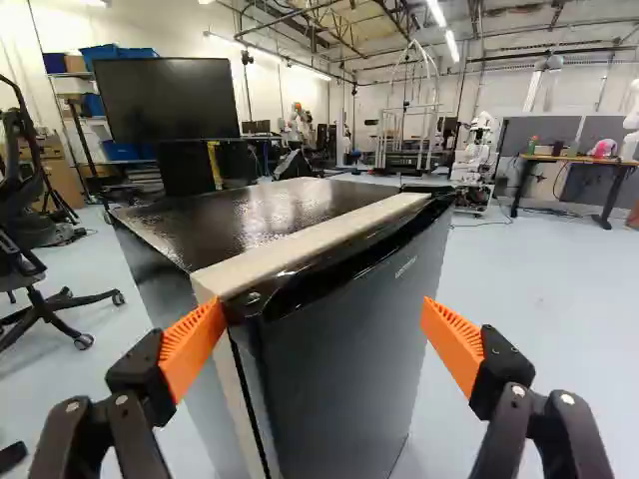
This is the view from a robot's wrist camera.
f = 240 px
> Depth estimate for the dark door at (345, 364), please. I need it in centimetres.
25.6
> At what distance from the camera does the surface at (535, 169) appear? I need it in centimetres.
312.3
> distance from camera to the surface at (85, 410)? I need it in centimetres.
9.1
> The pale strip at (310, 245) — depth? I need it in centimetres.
23.5
